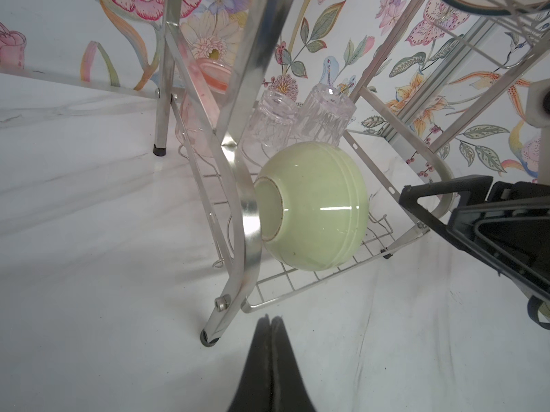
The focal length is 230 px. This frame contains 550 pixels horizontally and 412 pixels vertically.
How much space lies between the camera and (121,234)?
0.229 meters

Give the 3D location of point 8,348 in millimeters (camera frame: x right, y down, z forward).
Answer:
(-180, 90, 155)

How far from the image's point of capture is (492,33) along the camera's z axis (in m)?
0.600

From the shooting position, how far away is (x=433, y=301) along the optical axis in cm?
37.9

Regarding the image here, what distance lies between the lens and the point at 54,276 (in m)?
0.187

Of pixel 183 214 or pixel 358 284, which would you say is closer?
pixel 183 214

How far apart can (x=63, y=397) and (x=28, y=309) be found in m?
0.065

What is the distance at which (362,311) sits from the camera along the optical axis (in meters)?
0.305

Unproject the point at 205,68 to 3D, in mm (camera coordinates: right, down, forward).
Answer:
(-72, -132, 233)

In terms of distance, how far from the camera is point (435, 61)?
2.164ft

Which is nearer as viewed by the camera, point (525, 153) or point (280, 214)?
point (280, 214)

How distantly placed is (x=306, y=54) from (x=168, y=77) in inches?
14.01

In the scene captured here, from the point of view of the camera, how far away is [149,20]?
0.341 m

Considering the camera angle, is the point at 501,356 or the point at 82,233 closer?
the point at 82,233

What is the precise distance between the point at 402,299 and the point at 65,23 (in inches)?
23.57

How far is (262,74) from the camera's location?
109mm

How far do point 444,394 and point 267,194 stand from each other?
0.322m
